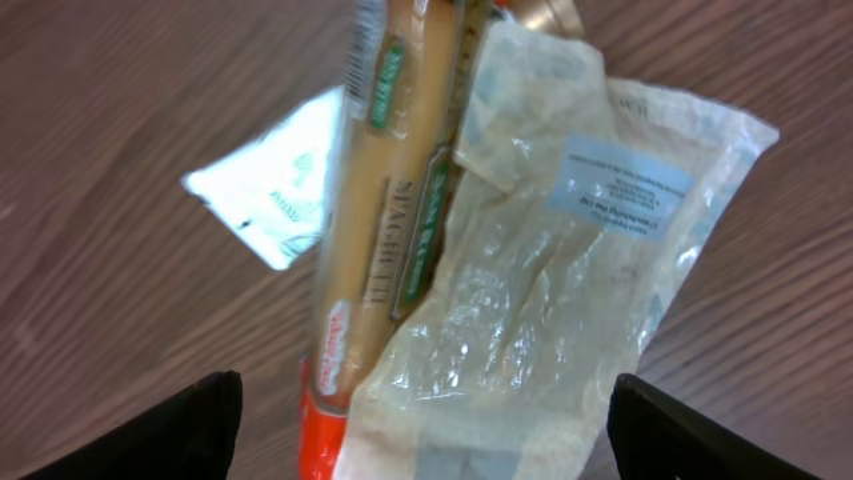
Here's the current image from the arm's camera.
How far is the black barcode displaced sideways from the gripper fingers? Left by 0.019 m
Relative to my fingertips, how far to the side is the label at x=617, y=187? Right by 0.081 m
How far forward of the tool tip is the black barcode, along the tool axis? 0.096 m
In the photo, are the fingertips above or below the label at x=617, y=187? Below
